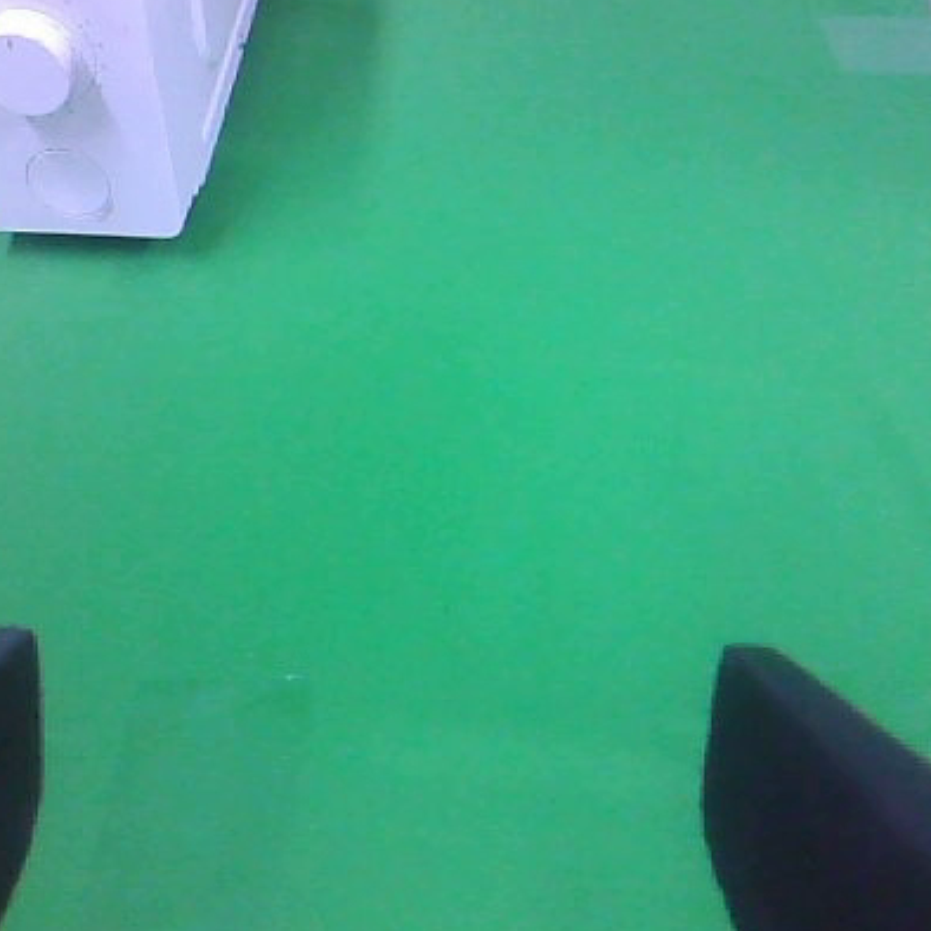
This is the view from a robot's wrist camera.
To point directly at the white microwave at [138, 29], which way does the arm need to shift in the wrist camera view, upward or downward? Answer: The gripper should go up.
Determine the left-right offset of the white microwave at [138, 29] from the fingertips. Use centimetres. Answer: Should be 8 centimetres to the left.
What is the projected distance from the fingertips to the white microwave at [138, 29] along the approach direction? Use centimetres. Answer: 37 centimetres.
